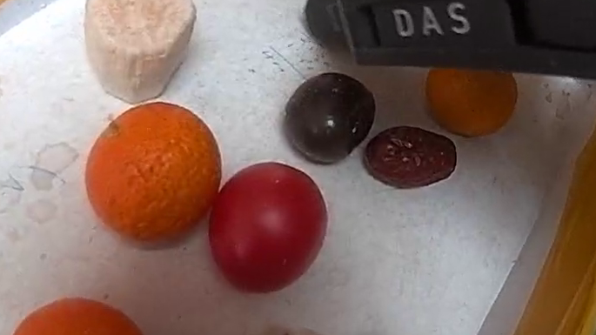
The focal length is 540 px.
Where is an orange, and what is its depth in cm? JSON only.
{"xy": [155, 163], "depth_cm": 11.7}
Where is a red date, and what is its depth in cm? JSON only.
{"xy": [402, 155], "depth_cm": 15.9}
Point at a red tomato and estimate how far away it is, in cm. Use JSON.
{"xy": [266, 214], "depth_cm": 12.3}
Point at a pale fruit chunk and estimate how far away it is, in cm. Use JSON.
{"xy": [141, 17], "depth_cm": 13.2}
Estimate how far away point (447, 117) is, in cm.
17.5
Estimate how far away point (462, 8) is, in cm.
8.4
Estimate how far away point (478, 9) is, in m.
0.082
